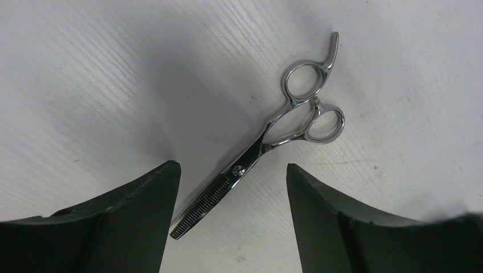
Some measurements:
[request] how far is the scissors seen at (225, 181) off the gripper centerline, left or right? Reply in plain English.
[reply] Best guess: 0.4 centimeters left.
